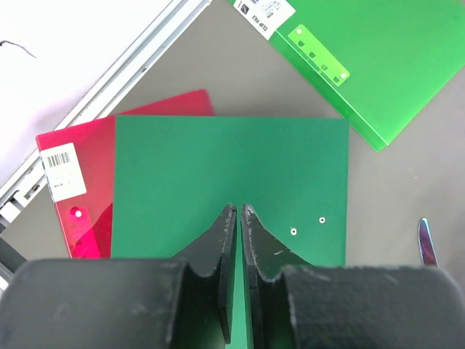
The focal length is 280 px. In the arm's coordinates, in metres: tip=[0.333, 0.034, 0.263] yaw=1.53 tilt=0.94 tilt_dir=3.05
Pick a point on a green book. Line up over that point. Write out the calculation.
Green book: pixel (183, 167)
Spot straight below the gripper: (227, 201)
Error right in the image ≈ -0.054 m
Error up in the image ≈ 0.043 m
Image right, in the arm's axes = (cos(yaw), sin(yaw)) = (cos(1.53), sin(1.53)) = (0.041, 0.999)
Image up, in the arm's axes = (-sin(yaw), cos(yaw)) = (-0.999, 0.041)
Move = error right × image right + error up × image up = -0.054 × (0.041, 0.999) + 0.043 × (-0.999, 0.041) = (-0.045, -0.052) m
Goal = tip + move = (0.333, 0.034) + (-0.045, -0.052) = (0.288, -0.018) m
Length of the move = √((-0.045)² + (-0.052)²) = 0.069 m
Already lined up (within 0.02 m)? 0.069 ≥ 0.02, so no
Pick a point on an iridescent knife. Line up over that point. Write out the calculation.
Iridescent knife: pixel (426, 249)
Spot straight below the gripper: (227, 201)
Error right in the image ≈ 0.283 m
Error up in the image ≈ -0.069 m
Image right, in the arm's axes = (cos(yaw), sin(yaw)) = (cos(1.53), sin(1.53)) = (0.041, 0.999)
Image up, in the arm's axes = (-sin(yaw), cos(yaw)) = (-0.999, 0.041)
Move = error right × image right + error up × image up = 0.283 × (0.041, 0.999) + (-0.069) × (-0.999, 0.041) = (0.081, 0.280) m
Goal = tip + move = (0.333, 0.034) + (0.081, 0.280) = (0.414, 0.314) m
Length of the move = √(0.081² + 0.280²) = 0.291 m
Already lined up (within 0.02 m)? 0.291 ≥ 0.02, so no
